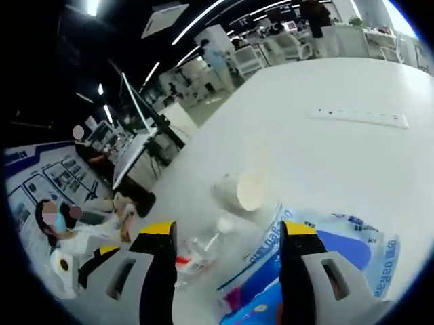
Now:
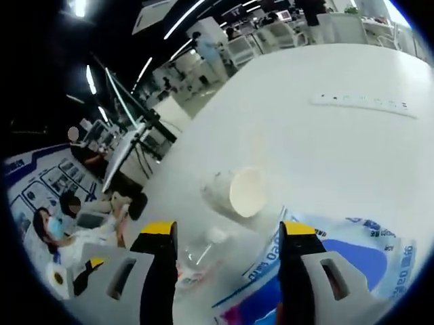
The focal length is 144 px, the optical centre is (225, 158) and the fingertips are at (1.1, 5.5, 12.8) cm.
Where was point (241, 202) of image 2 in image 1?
[247, 198]
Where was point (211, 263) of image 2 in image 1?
[217, 250]
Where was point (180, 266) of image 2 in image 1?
[190, 252]
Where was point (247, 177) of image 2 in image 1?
[252, 178]
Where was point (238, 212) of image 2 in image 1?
[243, 204]
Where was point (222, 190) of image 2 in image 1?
[230, 188]
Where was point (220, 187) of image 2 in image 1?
[228, 185]
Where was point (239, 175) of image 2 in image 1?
[244, 176]
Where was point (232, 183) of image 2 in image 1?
[239, 183]
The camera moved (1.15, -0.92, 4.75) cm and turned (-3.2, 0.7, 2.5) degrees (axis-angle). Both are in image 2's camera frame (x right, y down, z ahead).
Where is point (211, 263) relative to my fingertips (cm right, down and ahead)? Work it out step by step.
Match in image 1: (217, 250)
Lens distortion: too large to triangulate
Depth ≈ 18.0 cm
Right of the camera ≈ -2.2 cm
Down from the camera ≈ 16.4 cm
Offset = (right, down, depth) - fingertips = (-2.2, 16.4, 18.0) - (1.1, 5.5, 12.8) = (-3.3, 10.9, 5.2) cm
Between the fingers? no
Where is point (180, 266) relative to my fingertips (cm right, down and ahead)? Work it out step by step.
Match in image 1: (190, 252)
Lens distortion: too large to triangulate
Depth ≈ 14.3 cm
Right of the camera ≈ -5.9 cm
Down from the camera ≈ 14.3 cm
Offset = (right, down, depth) - fingertips = (-5.9, 14.3, 14.3) - (1.1, 5.5, 12.8) = (-7.0, 8.8, 1.5) cm
Between the fingers? no
